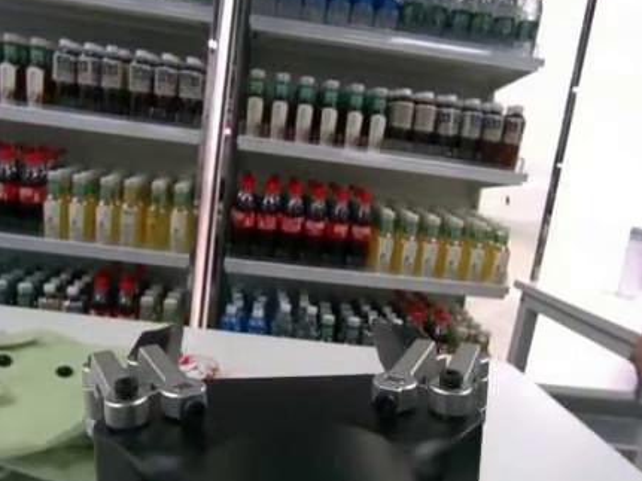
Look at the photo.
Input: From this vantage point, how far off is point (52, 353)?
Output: Its depth is about 43.1 centimeters.
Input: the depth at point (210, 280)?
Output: Around 136.4 centimeters.
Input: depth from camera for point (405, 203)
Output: I'd estimate 181.8 centimeters.
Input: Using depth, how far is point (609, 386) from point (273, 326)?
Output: About 178.9 centimeters.
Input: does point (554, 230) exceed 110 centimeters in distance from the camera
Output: Yep.
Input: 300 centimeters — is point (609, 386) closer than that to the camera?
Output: Yep.
